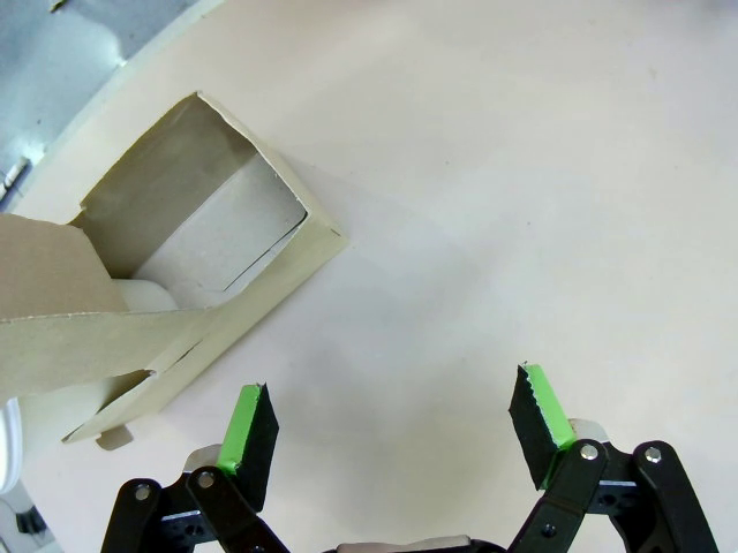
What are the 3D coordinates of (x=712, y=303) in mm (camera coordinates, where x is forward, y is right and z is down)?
(207, 224, 14)

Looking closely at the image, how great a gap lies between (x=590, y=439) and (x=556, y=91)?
224 millimetres

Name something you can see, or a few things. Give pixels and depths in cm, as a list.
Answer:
- carrier (186,229): 26.2 cm

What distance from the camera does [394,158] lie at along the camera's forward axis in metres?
0.243

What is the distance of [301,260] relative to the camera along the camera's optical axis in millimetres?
206

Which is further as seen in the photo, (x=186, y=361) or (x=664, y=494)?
(x=186, y=361)

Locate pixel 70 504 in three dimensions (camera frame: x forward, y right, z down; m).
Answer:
(0.270, -0.269, 0.200)

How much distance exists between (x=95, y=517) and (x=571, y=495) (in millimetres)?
374

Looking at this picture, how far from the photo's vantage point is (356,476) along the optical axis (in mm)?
235

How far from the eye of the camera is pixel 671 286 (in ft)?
0.698

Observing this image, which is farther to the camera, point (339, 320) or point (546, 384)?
point (339, 320)

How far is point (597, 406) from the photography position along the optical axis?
21.6cm

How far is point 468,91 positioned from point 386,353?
0.553ft

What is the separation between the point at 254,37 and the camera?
0.866 ft

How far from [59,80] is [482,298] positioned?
2.087m

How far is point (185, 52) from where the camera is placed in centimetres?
27.3

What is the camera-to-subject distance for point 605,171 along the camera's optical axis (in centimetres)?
22.3

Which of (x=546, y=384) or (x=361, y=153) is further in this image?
(x=361, y=153)
